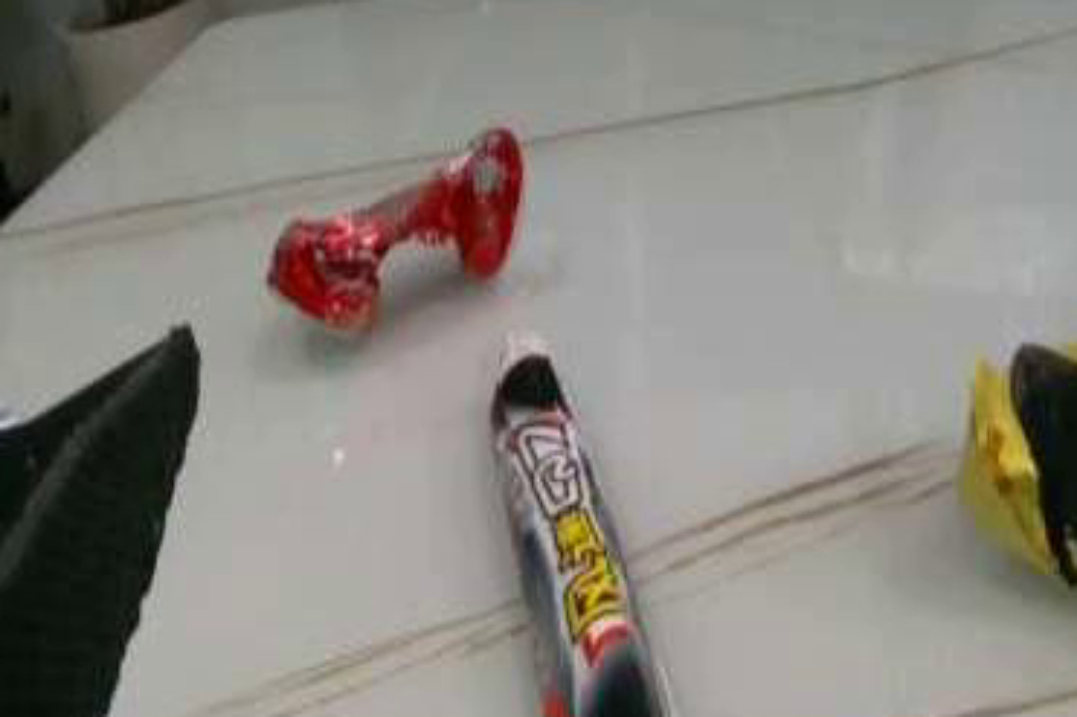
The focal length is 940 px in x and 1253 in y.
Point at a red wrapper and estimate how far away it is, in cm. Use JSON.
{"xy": [399, 230], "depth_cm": 44.7}
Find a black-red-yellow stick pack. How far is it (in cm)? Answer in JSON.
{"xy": [584, 616], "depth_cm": 26.9}
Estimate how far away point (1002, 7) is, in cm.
64.0
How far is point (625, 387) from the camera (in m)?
0.394
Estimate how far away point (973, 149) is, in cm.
49.8
